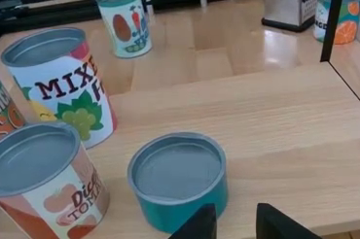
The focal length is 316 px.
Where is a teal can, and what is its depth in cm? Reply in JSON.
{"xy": [178, 181], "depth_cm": 20.4}
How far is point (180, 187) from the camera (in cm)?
20.0
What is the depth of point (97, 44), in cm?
54.4
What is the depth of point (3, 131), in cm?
27.4
